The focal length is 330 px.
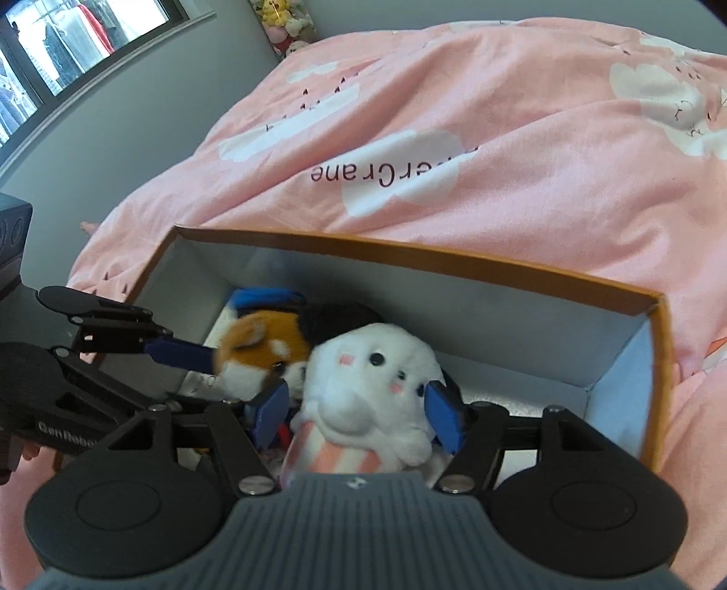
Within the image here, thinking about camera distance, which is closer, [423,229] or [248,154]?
[423,229]

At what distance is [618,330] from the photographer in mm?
110

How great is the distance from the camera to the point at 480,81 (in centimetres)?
26.5

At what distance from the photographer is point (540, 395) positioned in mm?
184

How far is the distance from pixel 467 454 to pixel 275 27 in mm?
2165

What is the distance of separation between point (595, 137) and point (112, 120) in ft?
5.285

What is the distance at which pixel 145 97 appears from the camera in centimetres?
109.1

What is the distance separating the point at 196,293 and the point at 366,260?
17.5cm

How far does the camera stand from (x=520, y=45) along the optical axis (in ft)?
0.808

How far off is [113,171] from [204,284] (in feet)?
4.414

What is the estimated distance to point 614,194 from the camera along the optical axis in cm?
19.0

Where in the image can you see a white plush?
(368, 376)

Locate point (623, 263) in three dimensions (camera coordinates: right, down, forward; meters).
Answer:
(0.192, -0.031, 0.188)

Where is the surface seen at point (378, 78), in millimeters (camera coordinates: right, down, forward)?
(26, -275, 342)

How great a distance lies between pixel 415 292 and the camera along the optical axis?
0.161 metres

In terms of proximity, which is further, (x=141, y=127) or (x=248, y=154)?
(x=141, y=127)

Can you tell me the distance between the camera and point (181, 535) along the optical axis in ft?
0.134

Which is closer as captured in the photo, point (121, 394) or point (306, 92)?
point (121, 394)
